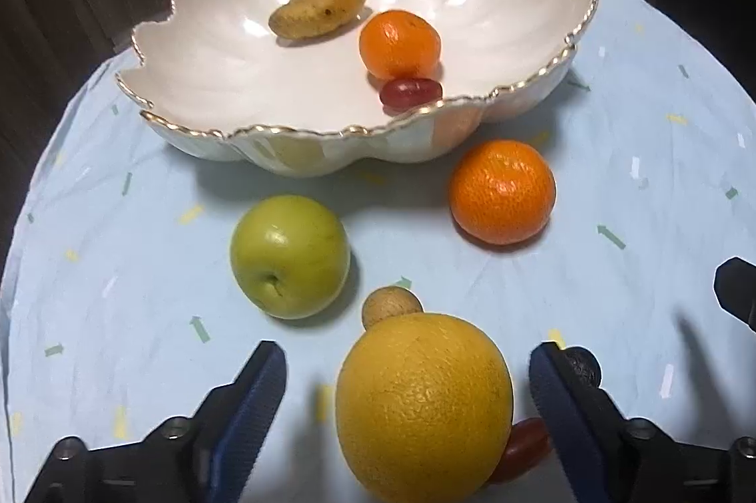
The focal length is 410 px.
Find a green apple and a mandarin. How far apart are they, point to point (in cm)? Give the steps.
Green apple: pixel (290, 257), depth ≈ 13.8 cm
Mandarin: pixel (503, 191), depth ≈ 15.4 cm
Gap in the image plane ≈ 8.1 cm
Depth gap = 15.4 - 13.8 = 1.6 cm
Straight-line distance = √(gap in the image plane² + depth gap²) = √(8.1² + 1.6²) = 8.3 cm
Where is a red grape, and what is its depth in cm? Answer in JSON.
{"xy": [523, 448], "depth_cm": 12.0}
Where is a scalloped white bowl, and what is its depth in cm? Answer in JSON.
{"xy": [198, 55], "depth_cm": 23.7}
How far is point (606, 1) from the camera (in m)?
0.28
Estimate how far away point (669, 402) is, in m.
0.13
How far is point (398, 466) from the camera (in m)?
0.09
